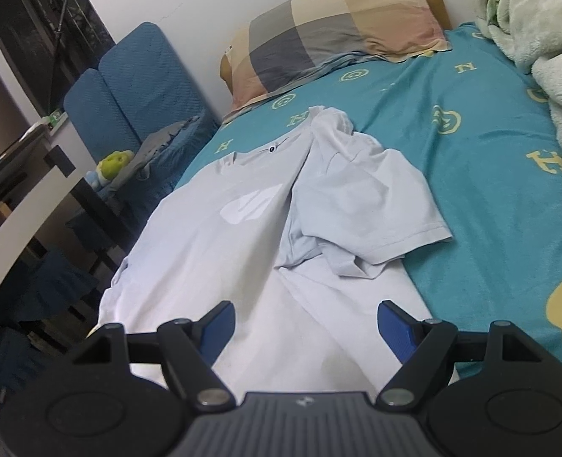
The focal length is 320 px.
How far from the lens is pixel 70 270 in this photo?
42.59 inches

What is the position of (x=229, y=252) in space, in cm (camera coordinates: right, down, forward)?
(-6.0, 2.7, 36.2)

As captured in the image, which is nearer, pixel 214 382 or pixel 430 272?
pixel 214 382

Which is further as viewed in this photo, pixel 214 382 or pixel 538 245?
pixel 538 245

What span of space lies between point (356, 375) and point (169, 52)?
1.375m

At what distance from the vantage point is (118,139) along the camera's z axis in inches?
51.03

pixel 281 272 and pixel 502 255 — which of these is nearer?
pixel 502 255

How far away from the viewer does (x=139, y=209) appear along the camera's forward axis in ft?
3.674

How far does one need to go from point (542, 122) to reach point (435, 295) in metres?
0.285

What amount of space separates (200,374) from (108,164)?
1312 millimetres

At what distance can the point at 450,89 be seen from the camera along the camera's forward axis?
462mm

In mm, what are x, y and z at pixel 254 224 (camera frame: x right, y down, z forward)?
(-32, -5, 375)

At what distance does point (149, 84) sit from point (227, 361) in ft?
4.316

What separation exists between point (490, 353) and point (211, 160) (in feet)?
2.288

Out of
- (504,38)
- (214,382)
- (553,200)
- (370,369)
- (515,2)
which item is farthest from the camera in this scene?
(504,38)

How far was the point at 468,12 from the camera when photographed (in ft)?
2.662

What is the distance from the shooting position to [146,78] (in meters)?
1.175

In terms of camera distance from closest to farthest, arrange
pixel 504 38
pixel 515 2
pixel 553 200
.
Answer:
pixel 553 200
pixel 515 2
pixel 504 38

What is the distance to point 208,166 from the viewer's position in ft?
1.991

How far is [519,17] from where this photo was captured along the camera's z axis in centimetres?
24.2

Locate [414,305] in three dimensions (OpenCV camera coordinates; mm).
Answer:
(96, 56, 208)

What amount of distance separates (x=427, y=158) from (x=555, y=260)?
0.202 metres

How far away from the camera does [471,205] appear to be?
27.6cm
